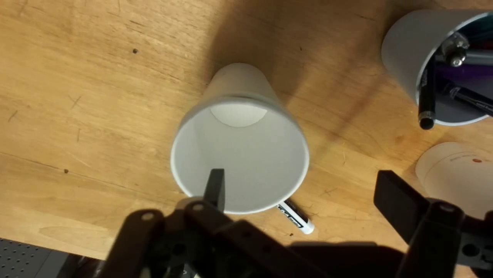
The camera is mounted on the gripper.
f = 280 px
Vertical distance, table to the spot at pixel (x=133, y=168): 0.0 inches.
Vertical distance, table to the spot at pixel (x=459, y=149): 0.7 inches.
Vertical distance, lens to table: 10.2 inches.
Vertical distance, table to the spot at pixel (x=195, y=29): 0.0 inches.
